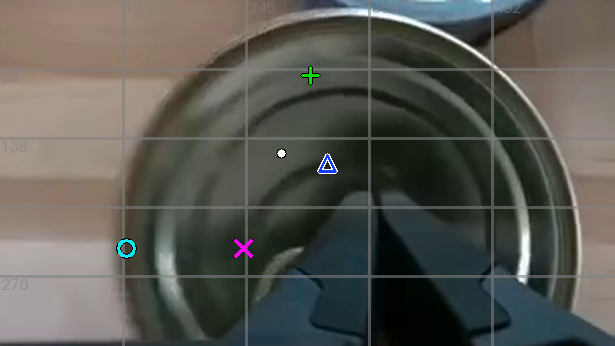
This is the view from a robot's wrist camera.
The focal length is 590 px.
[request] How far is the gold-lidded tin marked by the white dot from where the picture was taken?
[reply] ~119 millimeters.
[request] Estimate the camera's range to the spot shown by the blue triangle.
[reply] ~120 millimeters.
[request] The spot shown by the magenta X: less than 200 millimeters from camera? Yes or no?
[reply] Yes.
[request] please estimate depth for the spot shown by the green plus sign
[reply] ~115 millimeters.
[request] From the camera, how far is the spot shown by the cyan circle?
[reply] ~112 millimeters.
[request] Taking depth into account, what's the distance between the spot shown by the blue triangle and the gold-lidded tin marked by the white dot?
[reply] ~9 millimeters.
